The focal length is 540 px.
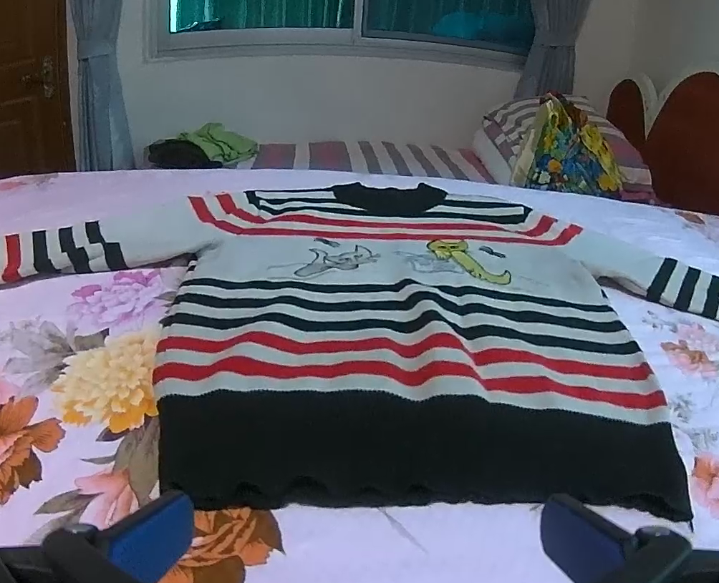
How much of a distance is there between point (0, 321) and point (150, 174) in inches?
18.81

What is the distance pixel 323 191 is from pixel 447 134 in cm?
163.6

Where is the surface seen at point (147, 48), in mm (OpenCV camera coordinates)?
(-873, -1042, 1943)

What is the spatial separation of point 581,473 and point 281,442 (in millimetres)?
193

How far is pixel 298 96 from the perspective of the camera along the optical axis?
2115mm

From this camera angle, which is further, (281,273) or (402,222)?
(402,222)

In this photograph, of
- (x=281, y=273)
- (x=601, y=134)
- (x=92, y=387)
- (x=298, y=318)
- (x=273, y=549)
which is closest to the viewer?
(x=273, y=549)

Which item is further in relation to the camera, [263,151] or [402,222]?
[263,151]

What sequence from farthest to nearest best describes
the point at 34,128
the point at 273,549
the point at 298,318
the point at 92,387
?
the point at 34,128 > the point at 298,318 > the point at 92,387 > the point at 273,549

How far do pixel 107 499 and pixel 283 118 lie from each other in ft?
6.79

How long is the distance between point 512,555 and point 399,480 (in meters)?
0.08

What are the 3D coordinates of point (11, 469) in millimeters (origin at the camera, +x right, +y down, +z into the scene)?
(-223, 104, 273)

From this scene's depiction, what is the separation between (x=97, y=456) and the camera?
29.5 centimetres

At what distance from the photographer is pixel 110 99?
6.270ft

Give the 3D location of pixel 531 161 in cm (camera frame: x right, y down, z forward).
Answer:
(56.0, -44.2, 166.8)

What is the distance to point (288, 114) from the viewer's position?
7.032ft

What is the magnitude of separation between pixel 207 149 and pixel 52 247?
1.33 meters

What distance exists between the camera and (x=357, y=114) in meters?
2.17

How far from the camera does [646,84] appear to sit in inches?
72.46

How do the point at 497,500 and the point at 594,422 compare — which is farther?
the point at 594,422

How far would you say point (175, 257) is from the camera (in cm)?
55.0

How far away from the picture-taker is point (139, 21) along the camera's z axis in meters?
1.88

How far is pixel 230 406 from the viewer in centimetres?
34.0
